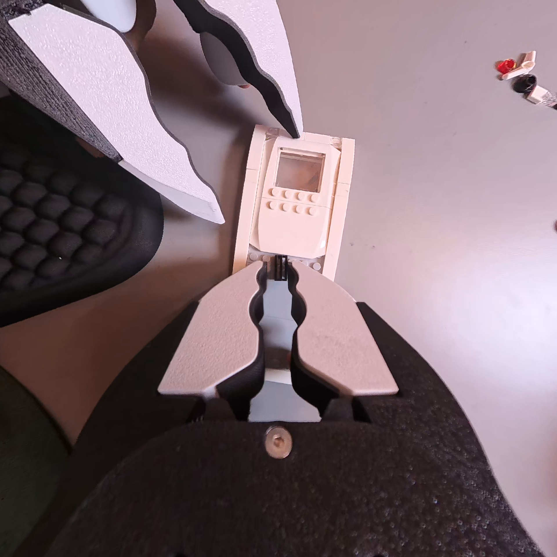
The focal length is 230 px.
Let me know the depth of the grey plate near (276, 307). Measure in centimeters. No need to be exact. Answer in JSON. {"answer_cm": 16}
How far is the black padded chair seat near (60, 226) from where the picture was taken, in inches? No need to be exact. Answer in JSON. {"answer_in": 5}
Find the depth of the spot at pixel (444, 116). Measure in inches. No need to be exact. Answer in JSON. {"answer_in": 6}
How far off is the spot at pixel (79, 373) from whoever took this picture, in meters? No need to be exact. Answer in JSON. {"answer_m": 0.16}
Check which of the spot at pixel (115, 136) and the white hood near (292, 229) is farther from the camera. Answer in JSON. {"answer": "white hood near (292, 229)"}
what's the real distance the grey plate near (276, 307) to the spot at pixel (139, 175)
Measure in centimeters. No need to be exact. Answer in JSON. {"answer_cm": 10}
